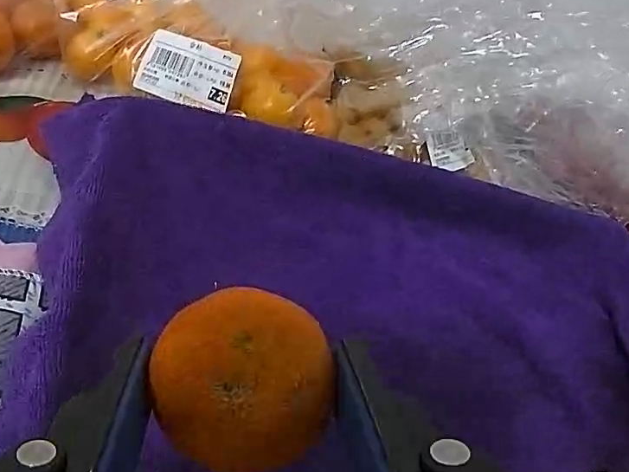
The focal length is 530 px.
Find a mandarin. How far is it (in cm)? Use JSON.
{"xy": [240, 378], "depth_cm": 10.1}
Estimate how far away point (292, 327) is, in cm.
11.0
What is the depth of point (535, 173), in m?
0.30
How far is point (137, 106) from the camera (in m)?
0.23
